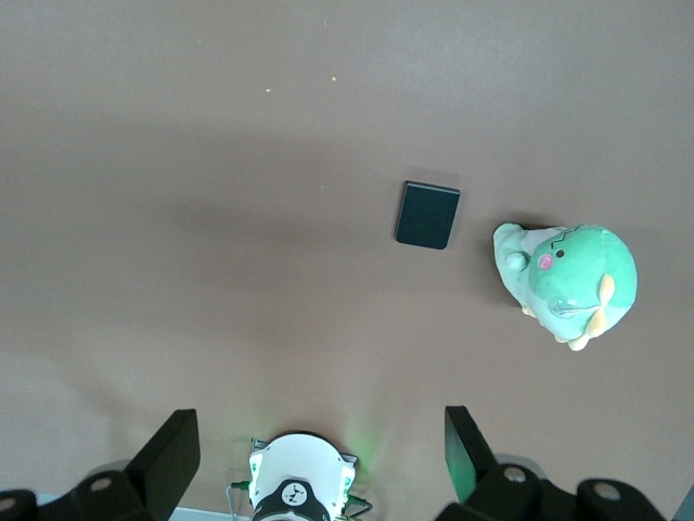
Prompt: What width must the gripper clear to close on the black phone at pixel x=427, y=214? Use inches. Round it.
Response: Around 3 inches across.

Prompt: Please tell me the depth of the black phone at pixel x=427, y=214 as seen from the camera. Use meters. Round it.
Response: It's roughly 0.56 meters from the lens.

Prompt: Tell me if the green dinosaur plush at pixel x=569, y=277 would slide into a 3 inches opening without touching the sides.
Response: Nope.

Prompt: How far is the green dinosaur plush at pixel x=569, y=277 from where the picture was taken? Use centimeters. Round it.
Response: Around 42 centimeters.

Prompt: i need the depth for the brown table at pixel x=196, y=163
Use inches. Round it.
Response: Close to 22 inches.

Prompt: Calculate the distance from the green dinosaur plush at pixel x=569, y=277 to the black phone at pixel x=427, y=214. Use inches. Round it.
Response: approx 8 inches

